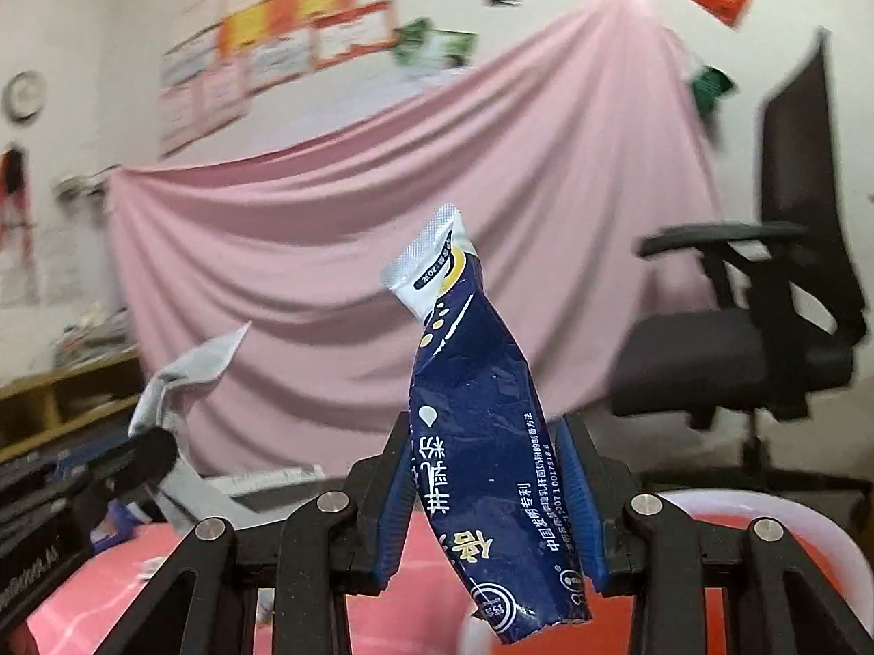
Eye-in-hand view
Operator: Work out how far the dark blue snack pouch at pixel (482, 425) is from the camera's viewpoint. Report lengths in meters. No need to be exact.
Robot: 0.11 m
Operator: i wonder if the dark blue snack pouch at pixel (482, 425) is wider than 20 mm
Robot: yes
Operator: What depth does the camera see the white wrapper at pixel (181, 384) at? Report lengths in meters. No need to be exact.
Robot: 0.14 m
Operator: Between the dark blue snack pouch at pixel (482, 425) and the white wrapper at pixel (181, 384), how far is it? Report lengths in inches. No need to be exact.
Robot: 5 in
